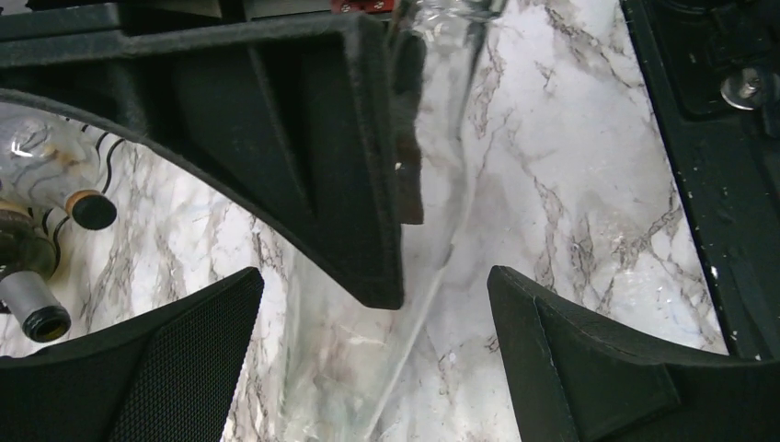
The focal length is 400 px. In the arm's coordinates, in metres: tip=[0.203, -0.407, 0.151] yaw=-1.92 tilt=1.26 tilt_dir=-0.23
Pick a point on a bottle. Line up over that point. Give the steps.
Bottle: at (50, 161)
Spot straight below the gripper: (374, 276)
Offset right in the image ≈ -0.347 m
Offset up in the image ≈ 0.150 m
Image right, in the arm's axes = (cos(yaw), sin(yaw)) = (cos(-1.92), sin(-1.92)) = (-0.342, -0.940)
Image up, in the arm's axes = (-sin(yaw), cos(yaw)) = (0.940, -0.342)
Move = offset right · image right + offset up · image up = -0.347 · (-0.342, -0.940) + 0.150 · (0.940, -0.342) = (0.260, 0.275) m
Target = tip + move = (0.203, -0.407) + (0.260, 0.275) = (0.463, -0.132) m
Distance to move = √(0.260² + 0.275²) = 0.378 m
Lined up before moving (within 0.02 m)? 0.378 ≥ 0.02, so no
